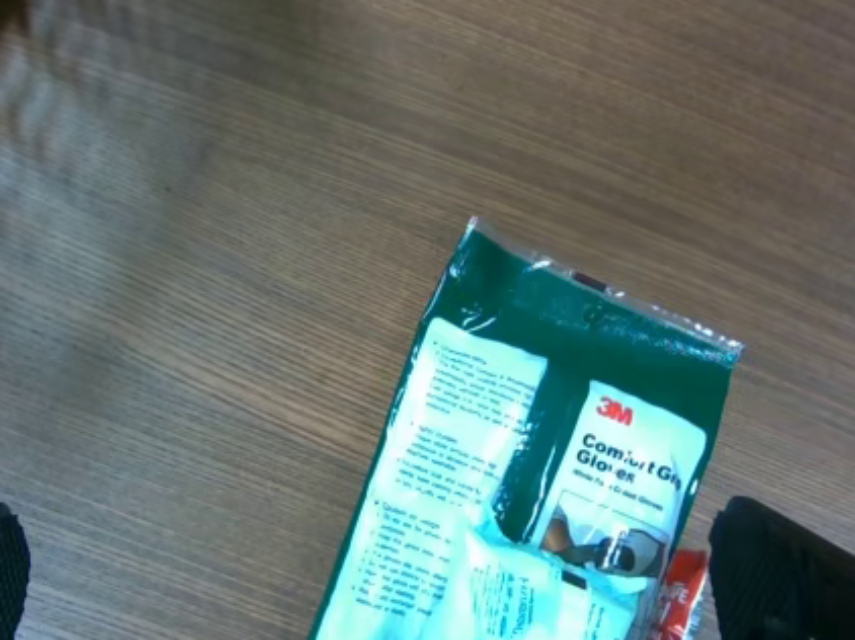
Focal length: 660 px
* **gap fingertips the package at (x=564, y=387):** 194 millimetres
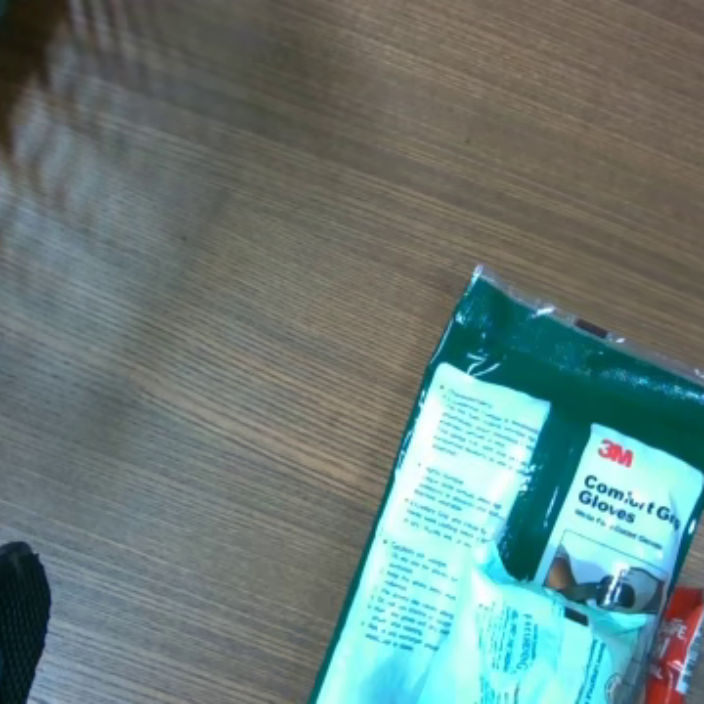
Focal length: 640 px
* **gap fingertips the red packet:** 217 millimetres
